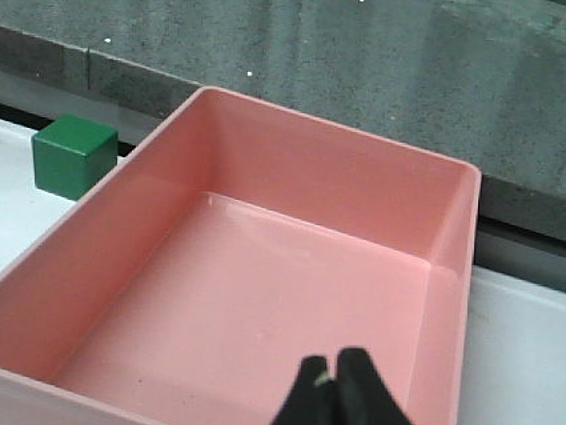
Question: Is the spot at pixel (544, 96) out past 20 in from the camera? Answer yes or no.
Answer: yes

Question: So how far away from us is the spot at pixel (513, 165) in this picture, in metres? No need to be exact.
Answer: Somewhere near 0.55 m.

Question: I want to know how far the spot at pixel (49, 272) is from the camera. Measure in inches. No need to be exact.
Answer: Around 15 in.

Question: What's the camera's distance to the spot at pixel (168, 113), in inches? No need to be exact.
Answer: 23 in from the camera.

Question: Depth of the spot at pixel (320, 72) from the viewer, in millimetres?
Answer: Approximately 636 mm.

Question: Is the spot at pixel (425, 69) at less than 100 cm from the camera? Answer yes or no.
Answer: yes

